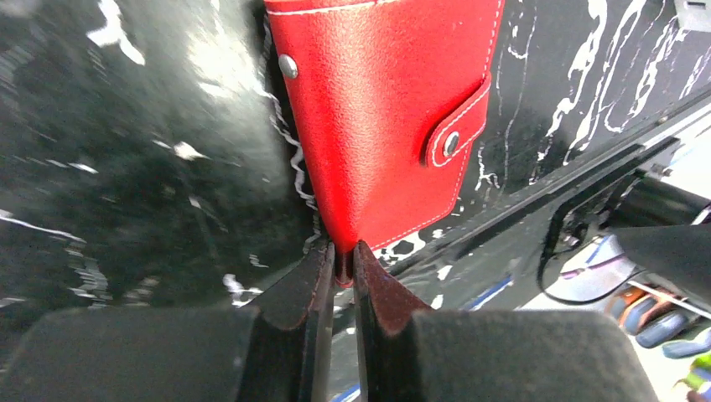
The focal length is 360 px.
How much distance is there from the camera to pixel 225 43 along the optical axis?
0.321 feet

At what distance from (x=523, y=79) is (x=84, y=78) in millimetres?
181

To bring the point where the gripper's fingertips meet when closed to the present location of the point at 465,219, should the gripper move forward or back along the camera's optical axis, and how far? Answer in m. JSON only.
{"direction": "forward", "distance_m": 0.065}

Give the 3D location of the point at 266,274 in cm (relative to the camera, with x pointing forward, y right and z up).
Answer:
(14.7, -3.4, -2.8)

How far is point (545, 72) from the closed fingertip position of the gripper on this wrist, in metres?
0.142

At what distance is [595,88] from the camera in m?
0.227

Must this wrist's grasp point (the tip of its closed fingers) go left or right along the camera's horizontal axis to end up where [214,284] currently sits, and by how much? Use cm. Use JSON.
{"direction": "left", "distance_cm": 4.8}

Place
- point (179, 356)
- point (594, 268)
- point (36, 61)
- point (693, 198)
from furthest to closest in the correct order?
point (594, 268)
point (693, 198)
point (36, 61)
point (179, 356)

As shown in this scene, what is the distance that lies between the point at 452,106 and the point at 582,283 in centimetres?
42.4

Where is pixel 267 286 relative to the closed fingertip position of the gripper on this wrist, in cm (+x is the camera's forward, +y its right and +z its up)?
(0.1, -3.2, -1.6)

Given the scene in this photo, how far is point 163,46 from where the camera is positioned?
0.296 ft

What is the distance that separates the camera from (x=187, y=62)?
95 mm

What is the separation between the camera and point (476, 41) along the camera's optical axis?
112mm

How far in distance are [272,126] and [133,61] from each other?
0.042 metres

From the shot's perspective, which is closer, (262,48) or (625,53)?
(262,48)

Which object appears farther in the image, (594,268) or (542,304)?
(594,268)

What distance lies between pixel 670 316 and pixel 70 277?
75.3 cm

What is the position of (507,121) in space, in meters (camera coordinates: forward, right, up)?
(0.189, 0.083, 0.044)

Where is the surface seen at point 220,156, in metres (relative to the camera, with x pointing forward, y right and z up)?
(0.113, -0.040, 0.015)

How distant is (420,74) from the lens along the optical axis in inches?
4.17

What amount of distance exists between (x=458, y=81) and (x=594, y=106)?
177 millimetres

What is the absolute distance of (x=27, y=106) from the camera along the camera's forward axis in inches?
3.20

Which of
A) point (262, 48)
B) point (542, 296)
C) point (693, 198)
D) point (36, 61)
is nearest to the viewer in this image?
point (36, 61)

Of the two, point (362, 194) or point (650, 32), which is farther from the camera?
point (650, 32)

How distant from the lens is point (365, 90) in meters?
0.099

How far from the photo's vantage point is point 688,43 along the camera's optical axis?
0.900 ft

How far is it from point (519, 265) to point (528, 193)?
8.2 cm
